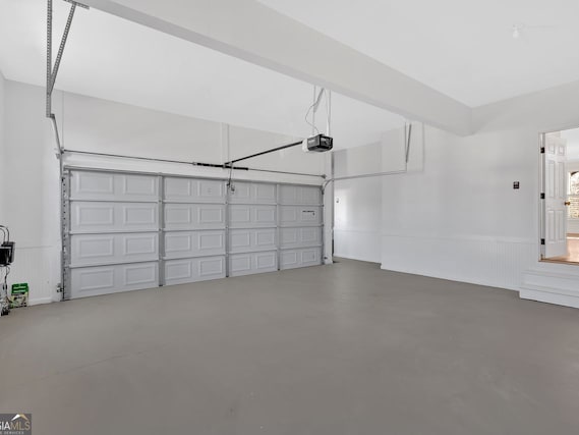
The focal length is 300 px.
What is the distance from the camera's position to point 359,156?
28.5 feet

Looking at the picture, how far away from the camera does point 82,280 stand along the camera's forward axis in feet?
16.2

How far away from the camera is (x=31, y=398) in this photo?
2.12 m

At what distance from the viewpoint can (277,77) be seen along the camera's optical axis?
4268mm

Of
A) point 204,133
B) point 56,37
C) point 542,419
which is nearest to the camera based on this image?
point 542,419

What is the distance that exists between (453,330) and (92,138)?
5.89 metres

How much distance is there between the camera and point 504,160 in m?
5.17

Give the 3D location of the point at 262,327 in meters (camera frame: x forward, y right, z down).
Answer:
(3.46, -0.31, 1.25)

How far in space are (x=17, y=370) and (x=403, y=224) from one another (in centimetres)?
643

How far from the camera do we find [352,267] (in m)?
7.56

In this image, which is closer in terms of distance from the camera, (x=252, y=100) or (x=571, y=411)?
(x=571, y=411)

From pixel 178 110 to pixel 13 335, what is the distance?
4128 millimetres

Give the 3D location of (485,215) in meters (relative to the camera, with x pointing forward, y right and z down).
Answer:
(5.39, 3.50, -0.04)

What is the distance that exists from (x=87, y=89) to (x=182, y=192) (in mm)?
2184

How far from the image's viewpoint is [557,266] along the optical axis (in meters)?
4.58

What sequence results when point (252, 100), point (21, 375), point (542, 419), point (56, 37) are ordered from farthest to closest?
point (252, 100) > point (56, 37) > point (21, 375) > point (542, 419)

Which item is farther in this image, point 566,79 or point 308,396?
point 566,79

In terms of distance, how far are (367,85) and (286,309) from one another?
10.0 ft

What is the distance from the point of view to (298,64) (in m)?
3.04

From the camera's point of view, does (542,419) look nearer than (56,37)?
Yes

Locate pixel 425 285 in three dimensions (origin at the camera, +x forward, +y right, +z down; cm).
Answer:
(542, 244, 122)

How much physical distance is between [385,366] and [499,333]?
1582mm

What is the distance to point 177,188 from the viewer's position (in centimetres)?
590
